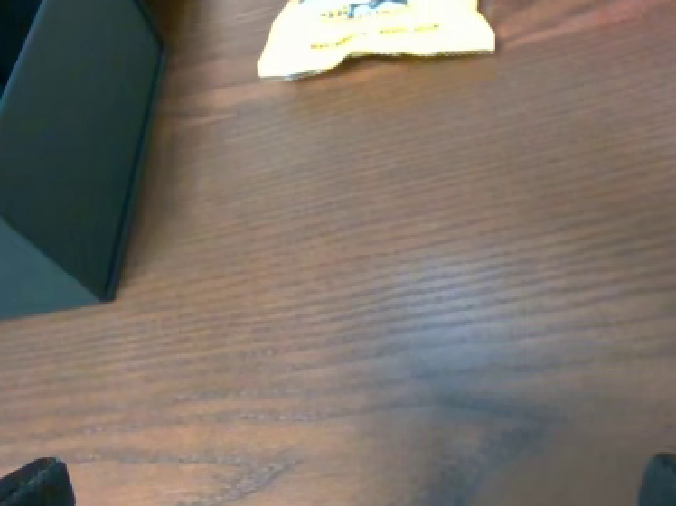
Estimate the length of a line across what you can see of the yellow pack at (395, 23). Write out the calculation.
Physical span ≈ 10.4 cm
Edge pixels: (272, 23), (488, 23)
Span in the image = 488 - 272 = 216 px
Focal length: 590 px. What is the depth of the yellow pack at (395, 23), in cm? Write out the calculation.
Depth = focal length × physical span / span in the image = 590 × 10.4 / 216 = 28.4 cm
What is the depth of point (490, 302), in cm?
21.0
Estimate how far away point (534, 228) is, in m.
0.22
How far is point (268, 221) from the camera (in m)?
0.26
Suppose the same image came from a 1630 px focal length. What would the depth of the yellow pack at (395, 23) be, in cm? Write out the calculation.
Depth = focal length × physical span / span in the image = 1630 × 10.4 / 216 = 78.5 cm
